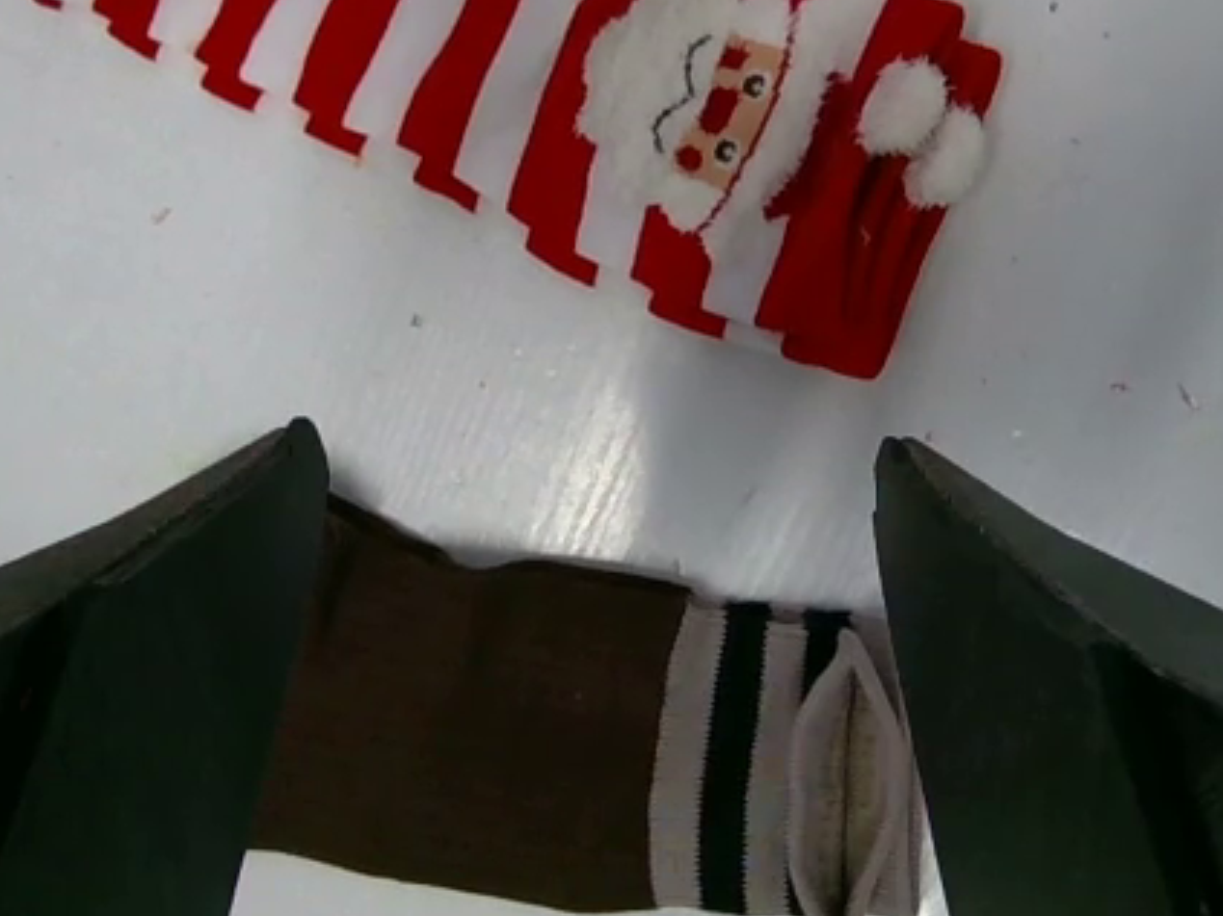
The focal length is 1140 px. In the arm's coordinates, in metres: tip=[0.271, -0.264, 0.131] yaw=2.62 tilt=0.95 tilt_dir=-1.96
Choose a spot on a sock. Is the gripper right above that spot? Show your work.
Sock: at (559, 735)
Going straight down, the gripper lands at: (711, 428)
Gap right in the picture: about -0.034 m
Gap up in the picture: about -0.071 m
Picture right, in the arm's axes = (cos(yaw), sin(yaw)) = (cos(2.62), sin(2.62)) = (-0.867, 0.498)
Picture up, in the arm's axes = (-sin(yaw), cos(yaw)) = (-0.498, -0.867)
Move = gap right * picture right + gap up * picture up = -0.034 * (-0.867, 0.498) + (-0.071) * (-0.498, -0.867) = (0.065, 0.045) m
Goal = tip + move = (0.271, -0.264) + (0.065, 0.045) = (0.336, -0.219) m
Distance to move = sqrt(0.065^2 + 0.045^2) = 0.079 m
Lined up (within 0.02 m)? 0.079 >= 0.02, so no
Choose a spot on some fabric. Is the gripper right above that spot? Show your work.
Fabric: at (724, 131)
Going straight down, the gripper lands at: (711, 428)
Gap right in the picture: about 0.004 m
Gap up in the picture: about 0.067 m
Picture right, in the arm's axes = (cos(yaw), sin(yaw)) = (cos(2.62), sin(2.62)) = (-0.867, 0.498)
Picture up, in the arm's axes = (-sin(yaw), cos(yaw)) = (-0.498, -0.867)
Move = gap right * picture right + gap up * picture up = 0.004 * (-0.867, 0.498) + 0.067 * (-0.498, -0.867) = (-0.037, -0.056) m
Goal = tip + move = (0.271, -0.264) + (-0.037, -0.056) = (0.234, -0.320) m
Distance to move = sqrt((-0.037)^2 + (-0.056)^2) = 0.067 m
Lined up (within 0.02 m)? 0.067 >= 0.02, so no
